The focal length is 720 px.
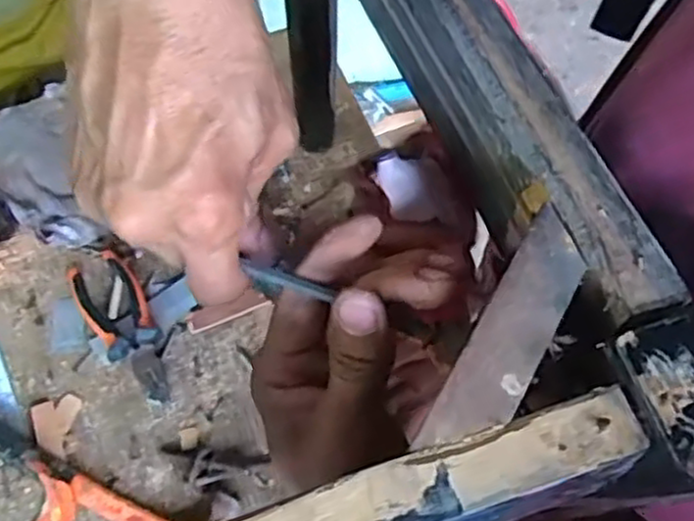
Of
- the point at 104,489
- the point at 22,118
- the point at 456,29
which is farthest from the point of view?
the point at 22,118

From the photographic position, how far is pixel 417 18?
0.300 metres

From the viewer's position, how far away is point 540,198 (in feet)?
0.835

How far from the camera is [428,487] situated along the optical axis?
202mm

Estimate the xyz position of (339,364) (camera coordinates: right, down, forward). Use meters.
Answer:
(-0.003, 0.039, 0.266)

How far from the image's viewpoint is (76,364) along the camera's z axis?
656mm

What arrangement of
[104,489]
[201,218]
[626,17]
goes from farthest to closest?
[104,489], [626,17], [201,218]

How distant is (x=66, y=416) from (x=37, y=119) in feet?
1.014

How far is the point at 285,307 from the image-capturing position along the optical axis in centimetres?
28.5

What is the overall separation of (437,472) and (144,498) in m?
0.471

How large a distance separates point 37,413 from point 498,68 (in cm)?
53.8

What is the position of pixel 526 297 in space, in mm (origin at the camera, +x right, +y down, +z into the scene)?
(57, 12, 229)

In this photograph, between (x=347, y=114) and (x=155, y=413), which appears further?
(x=347, y=114)

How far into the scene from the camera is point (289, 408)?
0.289 m

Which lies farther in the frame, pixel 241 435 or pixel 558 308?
pixel 241 435

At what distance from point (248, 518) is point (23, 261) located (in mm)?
576

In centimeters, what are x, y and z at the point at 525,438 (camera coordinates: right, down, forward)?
(5.2, 5.2, 20.9)

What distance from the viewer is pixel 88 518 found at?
603 mm

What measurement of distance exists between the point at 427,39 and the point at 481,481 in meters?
0.183

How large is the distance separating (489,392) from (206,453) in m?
0.447

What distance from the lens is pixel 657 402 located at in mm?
210

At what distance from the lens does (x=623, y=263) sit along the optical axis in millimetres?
233
